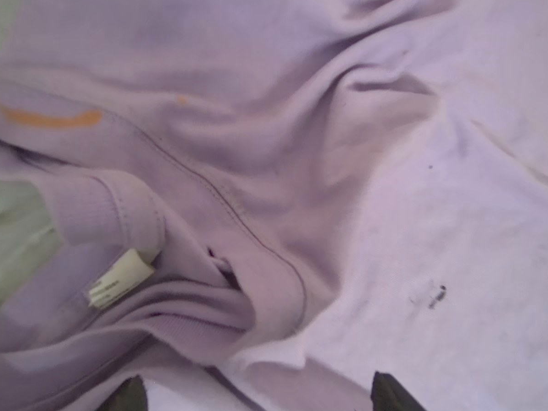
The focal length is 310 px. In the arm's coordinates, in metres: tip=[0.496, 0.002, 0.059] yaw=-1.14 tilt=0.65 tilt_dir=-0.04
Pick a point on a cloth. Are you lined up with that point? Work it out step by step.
Cloth: at (352, 123)
Where the gripper would land, going straight down: (224, 355)
Gap right in the image ~ 0.067 m
Gap up in the image ~ 0.105 m
Image right, in the arm's axes = (cos(yaw), sin(yaw)) = (cos(-1.14), sin(-1.14)) = (0.418, -0.909)
Image up, in the arm's axes = (-sin(yaw), cos(yaw)) = (0.909, 0.418)
Move = gap right * image right + gap up * image up = 0.067 * (0.418, -0.909) + 0.105 * (0.909, 0.418) = (0.123, -0.017) m
New position = tip + move = (0.496, 0.002) + (0.123, -0.017) = (0.619, -0.015) m
Length of the move = sqrt(0.123**2 + (-0.017)**2) = 0.124 m
Lined up (within 0.02 m)? 0.124 >= 0.02, so no
